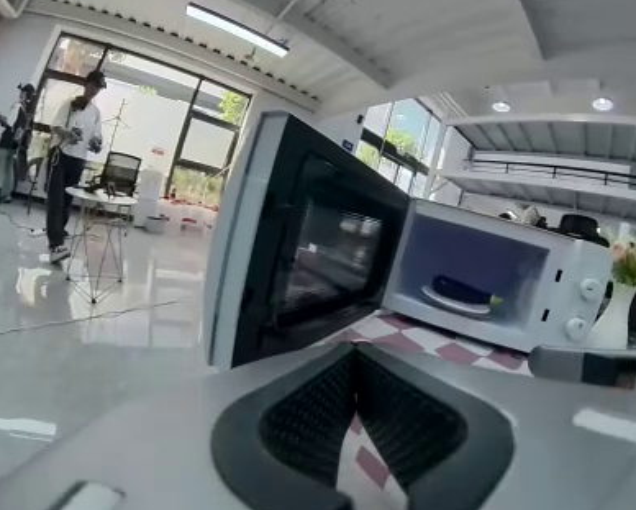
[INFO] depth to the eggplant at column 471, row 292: 0.47 meters
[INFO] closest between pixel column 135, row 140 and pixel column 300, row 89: pixel column 135, row 140
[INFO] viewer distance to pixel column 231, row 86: 3.38 meters
